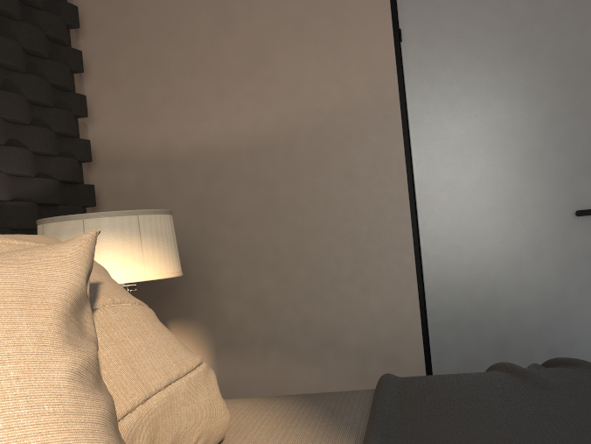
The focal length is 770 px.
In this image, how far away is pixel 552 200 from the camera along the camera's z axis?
3.39 meters

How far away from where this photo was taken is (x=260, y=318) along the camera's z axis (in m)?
3.57

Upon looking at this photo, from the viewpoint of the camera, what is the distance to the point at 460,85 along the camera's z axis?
3466 millimetres

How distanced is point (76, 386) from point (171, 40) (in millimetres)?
3079

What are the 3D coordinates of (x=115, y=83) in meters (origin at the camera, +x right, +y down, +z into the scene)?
(-0.83, -0.64, 3.70)

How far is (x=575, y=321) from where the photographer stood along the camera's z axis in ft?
11.0

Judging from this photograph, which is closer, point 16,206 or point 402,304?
point 16,206

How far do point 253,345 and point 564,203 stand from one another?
1558mm

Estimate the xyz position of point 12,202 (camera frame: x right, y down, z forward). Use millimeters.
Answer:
(-1000, -68, 2871)

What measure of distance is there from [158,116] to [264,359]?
122 centimetres

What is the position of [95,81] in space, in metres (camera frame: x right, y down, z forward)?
(-0.92, -0.66, 3.72)

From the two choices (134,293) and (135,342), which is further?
(134,293)

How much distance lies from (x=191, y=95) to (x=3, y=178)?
1.06 m

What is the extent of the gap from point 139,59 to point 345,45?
97 centimetres

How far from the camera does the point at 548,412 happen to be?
1.23 meters

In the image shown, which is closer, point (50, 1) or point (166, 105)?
point (50, 1)

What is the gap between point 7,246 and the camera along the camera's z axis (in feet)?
3.67

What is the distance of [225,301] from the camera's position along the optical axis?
3.60 metres

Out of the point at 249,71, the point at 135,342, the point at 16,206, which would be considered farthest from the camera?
the point at 249,71

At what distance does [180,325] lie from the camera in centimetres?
363

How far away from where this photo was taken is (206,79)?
362 centimetres

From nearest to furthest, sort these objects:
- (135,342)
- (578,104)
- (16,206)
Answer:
(135,342) → (16,206) → (578,104)

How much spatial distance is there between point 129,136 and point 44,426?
308cm
